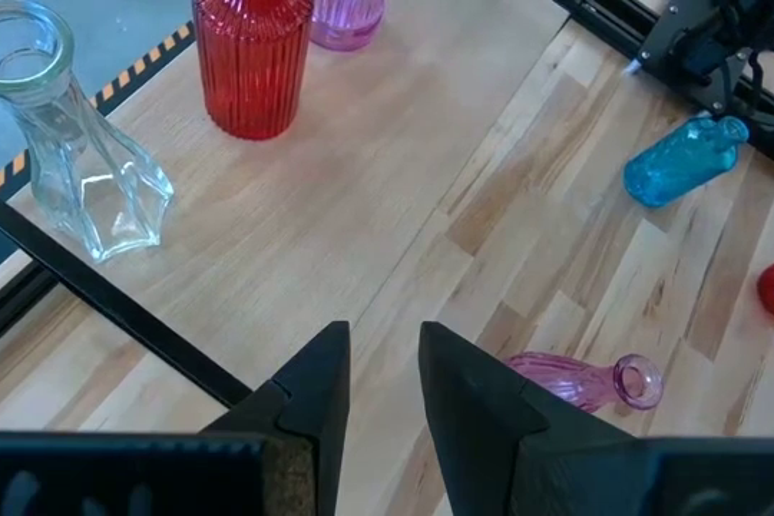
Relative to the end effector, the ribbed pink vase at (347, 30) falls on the left.
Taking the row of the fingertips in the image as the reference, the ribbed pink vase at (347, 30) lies above it.
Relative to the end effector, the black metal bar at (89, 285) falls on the left.
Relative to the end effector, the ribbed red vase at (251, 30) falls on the left.
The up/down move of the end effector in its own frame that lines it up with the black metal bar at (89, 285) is 30 mm down.
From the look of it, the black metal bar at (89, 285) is 219 mm from the camera.
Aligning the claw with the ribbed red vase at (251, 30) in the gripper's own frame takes 58 mm left and 85 mm up.
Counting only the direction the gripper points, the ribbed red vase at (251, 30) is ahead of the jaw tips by 154 mm.
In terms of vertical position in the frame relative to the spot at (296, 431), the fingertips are further up.
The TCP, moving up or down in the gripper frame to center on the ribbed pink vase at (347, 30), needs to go 96 mm up.
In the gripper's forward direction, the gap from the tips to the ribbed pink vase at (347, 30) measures 253 mm.
